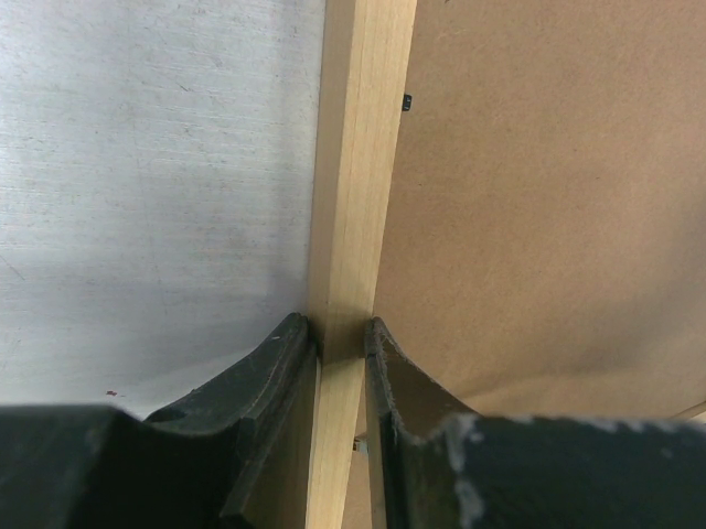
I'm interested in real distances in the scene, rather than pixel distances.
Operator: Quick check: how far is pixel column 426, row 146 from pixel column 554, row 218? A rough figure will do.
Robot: Roughly 3 in.
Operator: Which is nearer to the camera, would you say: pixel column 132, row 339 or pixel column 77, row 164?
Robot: Pixel column 77, row 164.
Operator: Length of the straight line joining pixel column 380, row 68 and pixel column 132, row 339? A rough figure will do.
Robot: Roughly 4 in.
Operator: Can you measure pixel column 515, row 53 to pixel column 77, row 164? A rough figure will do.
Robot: Roughly 5 in.
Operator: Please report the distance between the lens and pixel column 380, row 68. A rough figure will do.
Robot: Roughly 4 in.
